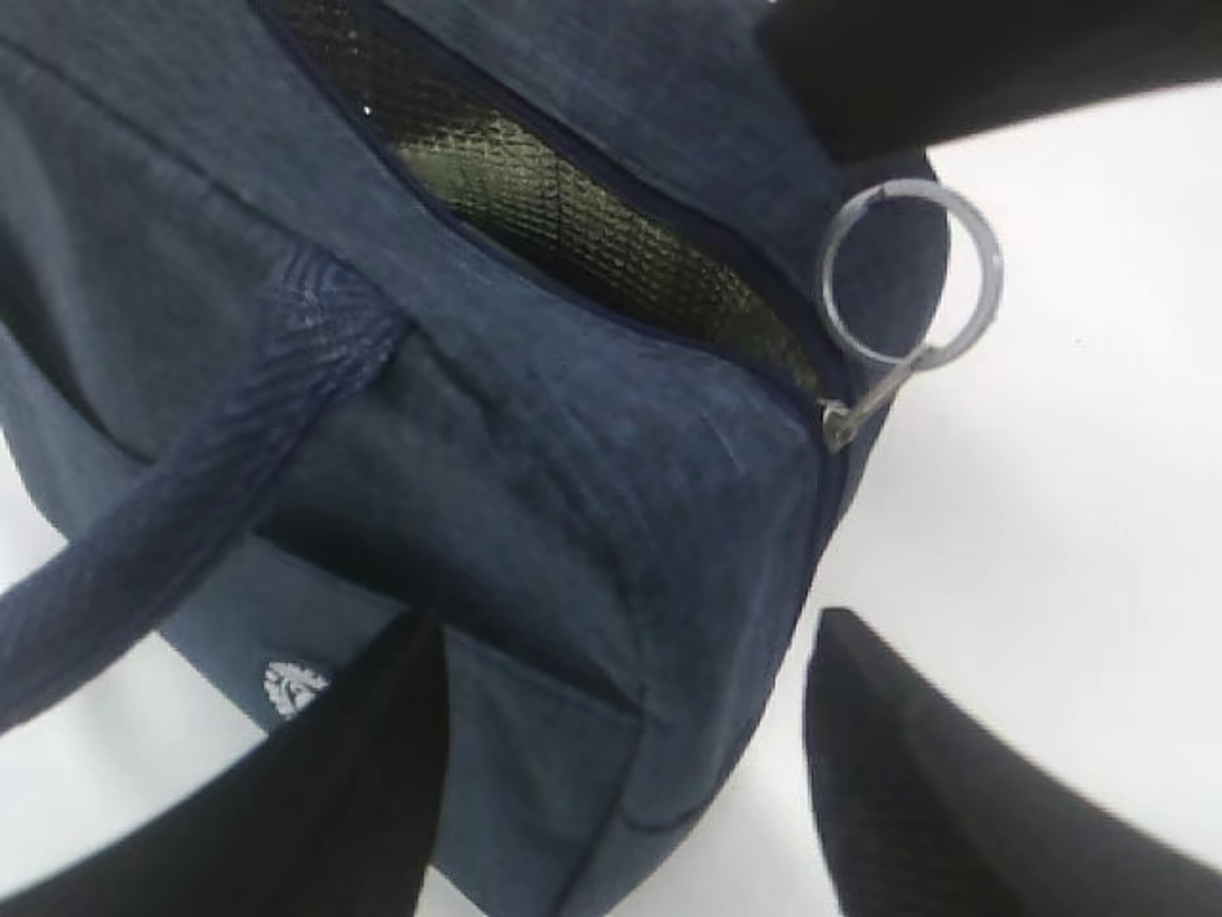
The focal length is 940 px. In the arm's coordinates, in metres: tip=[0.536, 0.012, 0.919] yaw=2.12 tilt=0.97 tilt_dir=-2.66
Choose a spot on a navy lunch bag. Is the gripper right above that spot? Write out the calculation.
Navy lunch bag: at (556, 461)
Spot straight below the gripper: (604, 751)
Error right in the picture ≈ -0.012 m
Error up in the picture ≈ 0.018 m
Picture right, in the arm's axes = (cos(yaw), sin(yaw)) = (cos(2.12), sin(2.12)) = (-0.522, 0.853)
Picture up, in the arm's axes = (-sin(yaw), cos(yaw)) = (-0.853, -0.522)
Move = error right × picture right + error up × picture up = -0.012 × (-0.522, 0.853) + 0.018 × (-0.853, -0.522) = (-0.009, -0.020) m
New position = tip + move = (0.536, 0.012) + (-0.009, -0.020) = (0.527, -0.008) m
Length of the move = √((-0.009)² + (-0.020)²) = 0.022 m
Lined up (within 0.02 m)? 0.022 ≥ 0.02, so no
